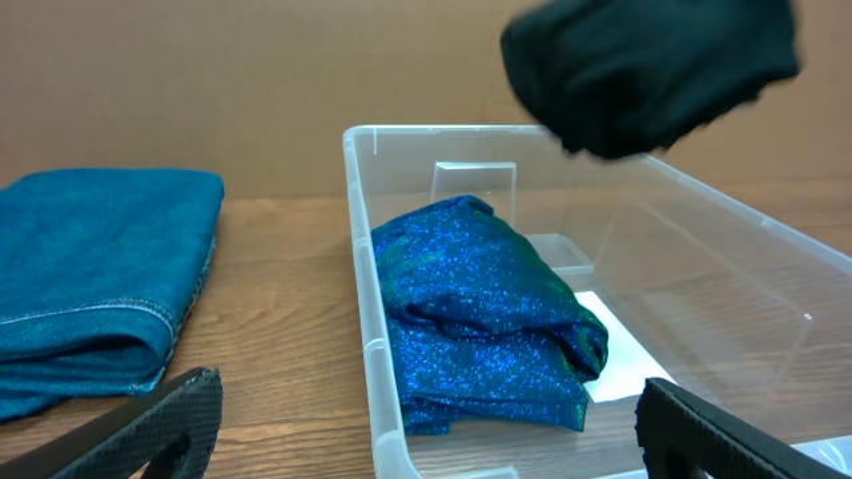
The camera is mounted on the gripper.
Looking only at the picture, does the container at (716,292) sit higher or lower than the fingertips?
In the picture, the container at (716,292) appears higher than the fingertips.
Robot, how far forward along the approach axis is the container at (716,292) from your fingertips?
I'd say 21.0 cm.
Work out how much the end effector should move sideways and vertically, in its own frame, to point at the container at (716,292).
The sideways and vertical offset from the gripper's axis to the container at (716,292) is 22.4 cm to the right and 11.0 cm down.
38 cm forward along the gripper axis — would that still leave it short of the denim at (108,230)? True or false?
false
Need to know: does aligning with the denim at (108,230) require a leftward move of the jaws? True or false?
true
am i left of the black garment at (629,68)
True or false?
true
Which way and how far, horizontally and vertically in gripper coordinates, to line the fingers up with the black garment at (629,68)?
Move 10.5 cm to the right and 5.4 cm up.
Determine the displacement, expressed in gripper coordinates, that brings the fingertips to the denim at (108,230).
In the gripper's frame, the offset from the fingertips to the denim at (108,230) is 28.6 cm to the left, 8.8 cm down and 27.6 cm forward.
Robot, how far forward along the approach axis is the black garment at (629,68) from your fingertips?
Close to 17.0 cm.
